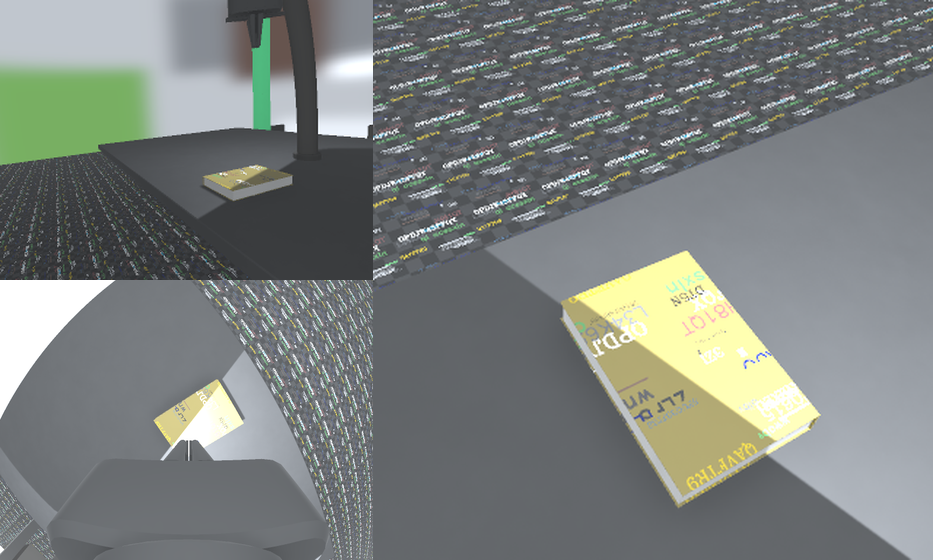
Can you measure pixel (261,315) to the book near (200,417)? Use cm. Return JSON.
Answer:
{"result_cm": 89.4}
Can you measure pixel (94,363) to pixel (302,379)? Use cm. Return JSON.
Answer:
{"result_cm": 113.8}
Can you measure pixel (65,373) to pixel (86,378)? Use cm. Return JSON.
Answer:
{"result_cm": 7.5}
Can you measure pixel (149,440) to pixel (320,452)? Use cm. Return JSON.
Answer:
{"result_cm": 126.0}
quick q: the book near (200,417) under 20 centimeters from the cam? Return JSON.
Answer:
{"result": false}
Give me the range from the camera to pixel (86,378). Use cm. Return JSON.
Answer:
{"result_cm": 46.5}
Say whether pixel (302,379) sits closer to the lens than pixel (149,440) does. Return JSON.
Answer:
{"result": false}
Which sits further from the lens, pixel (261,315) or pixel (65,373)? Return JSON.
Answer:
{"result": "pixel (261,315)"}
